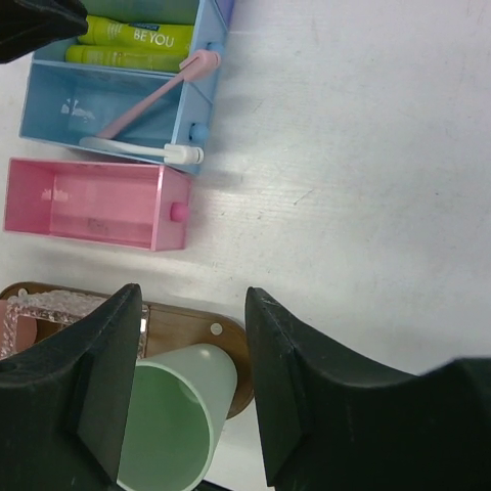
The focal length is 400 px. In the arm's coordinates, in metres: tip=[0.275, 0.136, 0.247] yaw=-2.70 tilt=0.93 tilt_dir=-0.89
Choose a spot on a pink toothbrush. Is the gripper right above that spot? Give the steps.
Pink toothbrush: at (203, 61)
Going straight down, the gripper lands at: (275, 270)
Error right in the image ≈ -0.041 m
Error up in the image ≈ 0.161 m
Image right, in the arm's axes = (cos(yaw), sin(yaw)) = (cos(-2.70), sin(-2.70)) = (-0.904, -0.427)
Image up, in the arm's axes = (-sin(yaw), cos(yaw)) = (0.427, -0.904)
Move = error right × image right + error up × image up = -0.041 × (-0.904, -0.427) + 0.161 × (0.427, -0.904) = (0.106, -0.128) m
Goal = tip + move = (0.275, 0.136) + (0.106, -0.128) = (0.381, 0.008) m
Distance to move = √(0.106² + (-0.128)²) = 0.166 m
Lined up (within 0.02 m)? 0.166 ≥ 0.02, so no
